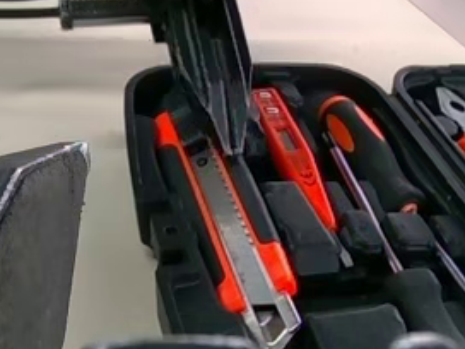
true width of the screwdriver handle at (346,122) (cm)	1.9
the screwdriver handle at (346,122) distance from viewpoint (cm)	31.9
